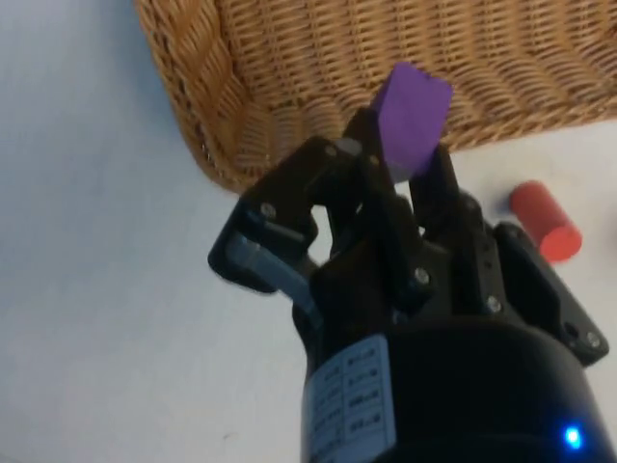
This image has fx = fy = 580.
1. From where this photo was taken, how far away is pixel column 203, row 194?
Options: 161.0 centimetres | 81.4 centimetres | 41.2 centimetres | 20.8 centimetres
41.2 centimetres
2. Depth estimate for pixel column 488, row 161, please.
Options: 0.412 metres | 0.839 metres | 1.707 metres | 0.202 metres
0.412 metres
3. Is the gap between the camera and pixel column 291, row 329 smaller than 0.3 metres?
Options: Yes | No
No
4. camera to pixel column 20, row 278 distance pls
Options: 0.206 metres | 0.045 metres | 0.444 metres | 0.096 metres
0.444 metres
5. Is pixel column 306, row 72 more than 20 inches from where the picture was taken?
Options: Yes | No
No
